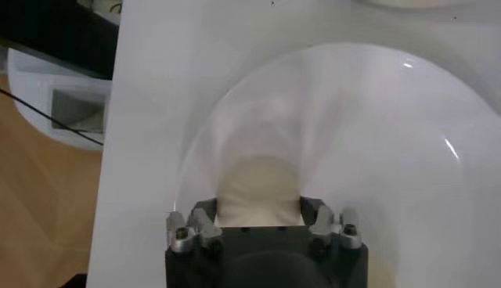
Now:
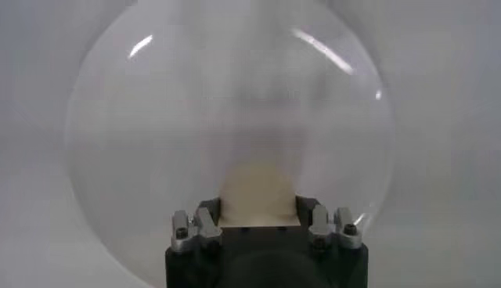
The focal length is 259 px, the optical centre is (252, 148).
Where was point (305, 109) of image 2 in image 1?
[426, 188]
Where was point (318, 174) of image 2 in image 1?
[439, 264]
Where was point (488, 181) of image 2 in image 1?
out of view
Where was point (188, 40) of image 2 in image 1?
[305, 106]
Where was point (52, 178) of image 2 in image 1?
[149, 238]
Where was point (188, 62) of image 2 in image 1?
[302, 129]
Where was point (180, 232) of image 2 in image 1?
on the gripper
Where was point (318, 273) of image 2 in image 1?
on the gripper
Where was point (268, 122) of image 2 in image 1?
[384, 199]
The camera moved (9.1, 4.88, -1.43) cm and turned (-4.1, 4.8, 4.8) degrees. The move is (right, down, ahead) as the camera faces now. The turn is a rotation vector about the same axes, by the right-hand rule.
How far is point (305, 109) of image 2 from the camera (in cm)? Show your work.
Same point in image 1: (426, 188)
Lens distortion: small
With the camera's turn undone = (426, 188) rotated by (4.1, -4.8, -4.8) degrees = (397, 155)
Parallax in x = 397 − 305 = 92 px
Pixels from centre = 397 − 252 = 145 px
Depth = (focal length × move right − pixels from centre × move ahead) ÷ parallax = (259 × 9.1 − 145 × (-1.43)) ÷ 92 = (2356.9 − (-207.35)) ÷ 92 = 2564.25 ÷ 92 = 27.9 cm
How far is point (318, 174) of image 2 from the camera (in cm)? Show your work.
Same point in image 1: (439, 264)
Lens distortion: small
With the camera's turn undone = (439, 264) rotated by (4.1, -4.8, -4.8) degrees = (411, 223)
Parallax in x = 411 − 318 = 93 px
Pixels from centre = 411 − 252 = 159 px
Depth = (focal length × move right − pixels from centre × move ahead) ÷ parallax = (259 × 9.1 − 159 × (-1.43)) ÷ 93 = (2356.9 − (-227.37)) ÷ 93 = 2584.27 ÷ 93 = 27.8 cm
